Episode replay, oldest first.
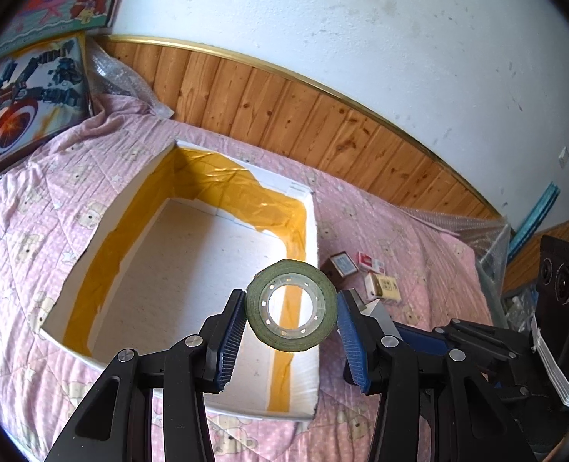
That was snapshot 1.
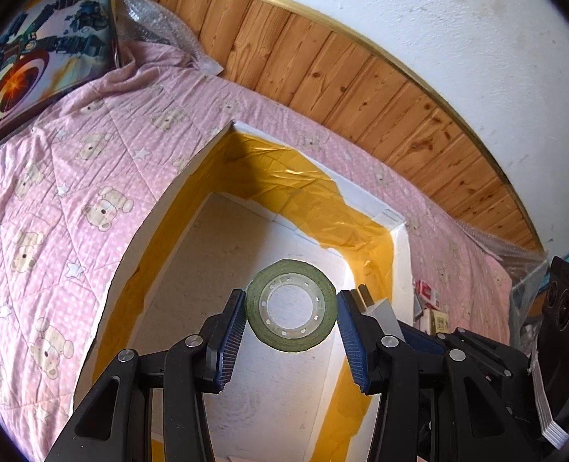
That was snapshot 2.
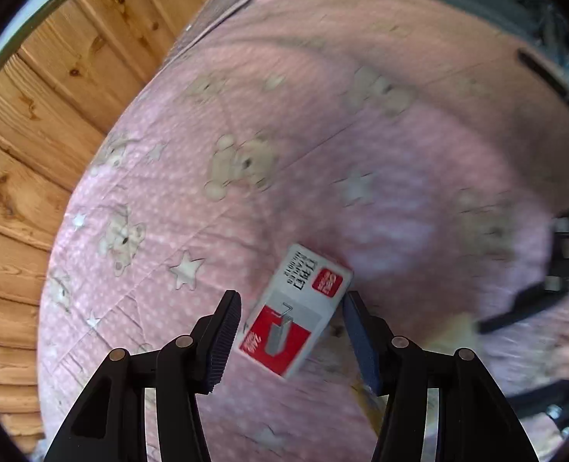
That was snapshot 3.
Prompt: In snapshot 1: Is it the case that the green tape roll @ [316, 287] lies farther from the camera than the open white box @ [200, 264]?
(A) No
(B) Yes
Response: (A)

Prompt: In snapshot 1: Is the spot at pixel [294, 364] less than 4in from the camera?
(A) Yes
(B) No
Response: (B)

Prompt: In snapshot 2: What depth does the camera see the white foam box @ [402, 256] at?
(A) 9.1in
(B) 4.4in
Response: (A)

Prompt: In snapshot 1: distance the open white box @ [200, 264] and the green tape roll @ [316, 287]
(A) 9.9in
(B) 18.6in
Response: (A)

